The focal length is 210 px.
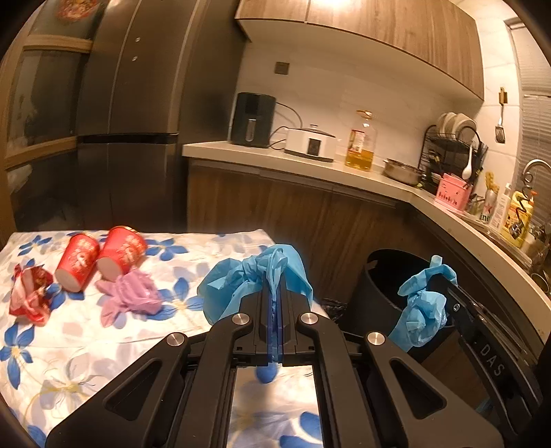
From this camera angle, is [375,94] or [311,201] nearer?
[311,201]

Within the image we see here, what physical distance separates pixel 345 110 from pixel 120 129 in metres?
1.239

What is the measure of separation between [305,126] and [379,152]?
514 mm

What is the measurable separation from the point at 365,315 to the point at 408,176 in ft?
3.425

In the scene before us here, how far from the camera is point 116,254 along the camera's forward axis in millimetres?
252

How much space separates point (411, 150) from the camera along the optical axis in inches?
45.82

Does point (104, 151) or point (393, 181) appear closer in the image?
point (104, 151)

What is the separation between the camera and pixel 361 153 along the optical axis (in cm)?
102.7

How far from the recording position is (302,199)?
0.837 m

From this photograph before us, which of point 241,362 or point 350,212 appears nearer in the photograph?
point 241,362

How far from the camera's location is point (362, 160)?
3.425 ft

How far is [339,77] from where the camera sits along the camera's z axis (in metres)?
1.057

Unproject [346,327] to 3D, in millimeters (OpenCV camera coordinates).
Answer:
(130, 182, 335)

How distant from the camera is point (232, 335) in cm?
7.0

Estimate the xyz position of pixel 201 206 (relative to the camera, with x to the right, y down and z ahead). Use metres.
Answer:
(-0.319, -0.085, 0.905)

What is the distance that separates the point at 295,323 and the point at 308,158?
0.988m

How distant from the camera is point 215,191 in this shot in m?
0.868
